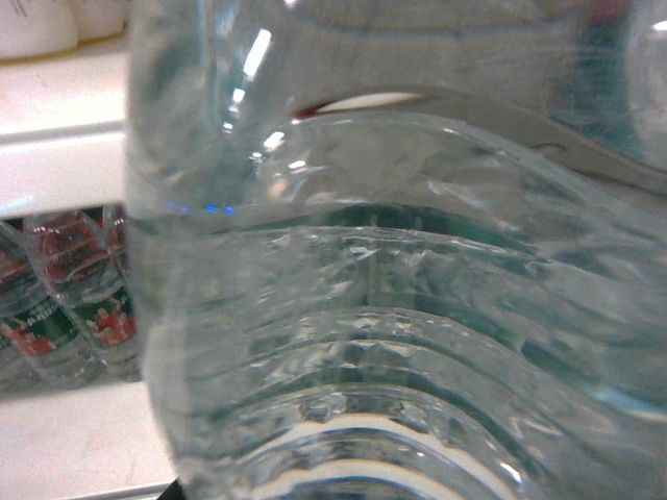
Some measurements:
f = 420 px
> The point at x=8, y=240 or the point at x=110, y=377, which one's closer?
The point at x=8, y=240
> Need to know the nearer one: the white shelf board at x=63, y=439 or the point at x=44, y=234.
The point at x=44, y=234
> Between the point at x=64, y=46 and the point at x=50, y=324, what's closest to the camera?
The point at x=64, y=46
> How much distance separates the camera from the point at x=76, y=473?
0.364 m
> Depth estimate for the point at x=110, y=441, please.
0.384 m
